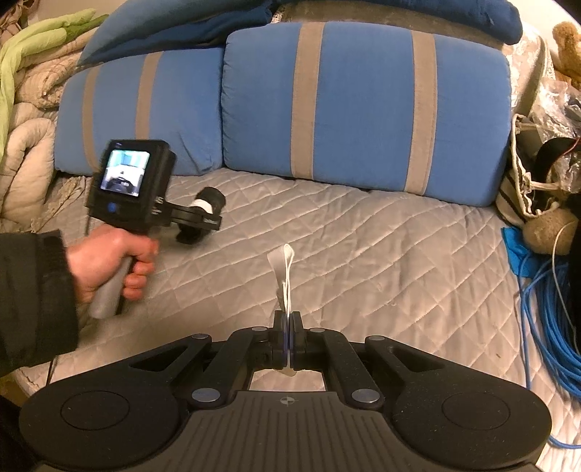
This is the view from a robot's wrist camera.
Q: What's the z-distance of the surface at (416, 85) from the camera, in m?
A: Roughly 0.368 m from the viewpoint.
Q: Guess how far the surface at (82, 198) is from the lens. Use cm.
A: Somewhere near 59.1 cm.
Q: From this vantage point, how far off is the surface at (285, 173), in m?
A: Roughly 0.538 m.
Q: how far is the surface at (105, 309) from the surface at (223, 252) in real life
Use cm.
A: Roughly 21.0 cm.
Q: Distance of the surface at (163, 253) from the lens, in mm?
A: Around 417 mm.
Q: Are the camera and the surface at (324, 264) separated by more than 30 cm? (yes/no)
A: yes
